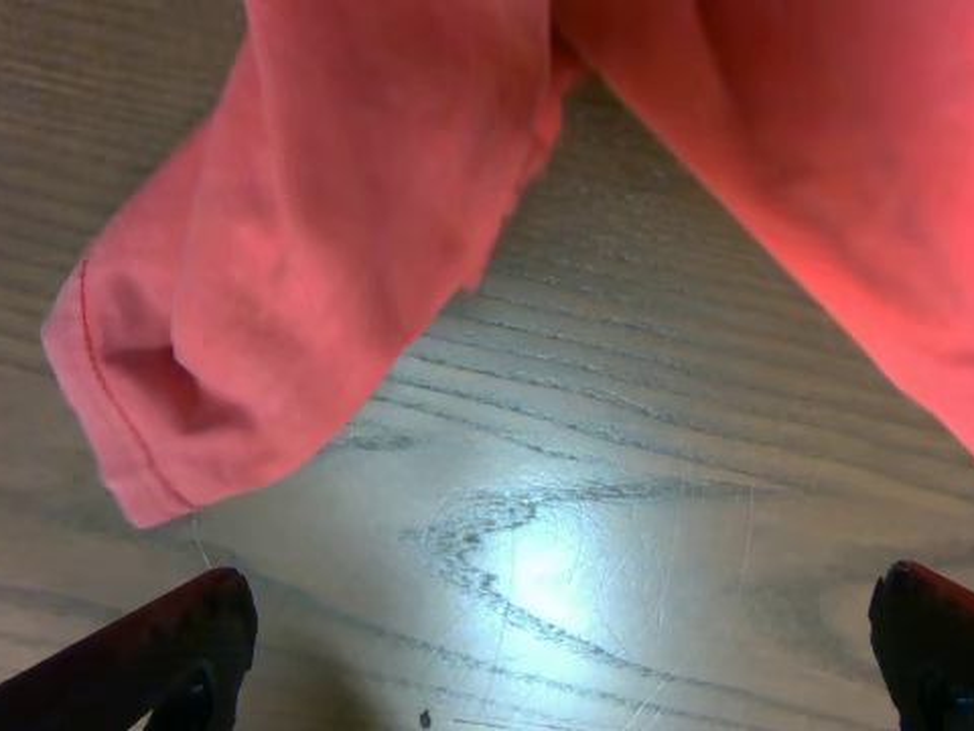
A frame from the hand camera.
Q: lateral delta fingertips to the red cloth at <950, 149>
A. left: 10.3 cm
B. right: 10.3 cm
A: B
Q: Forward gap along the gripper's pointing direction between gripper tips and the red cloth at <950, 149>?
A. 11.1 cm
B. 5.7 cm
A: A
Q: What vertical jog, in the tool frame, puts the fingertips in line with the red cloth at <950, 149>?
A. up: 4.8 cm
B. down: 4.8 cm
A: A
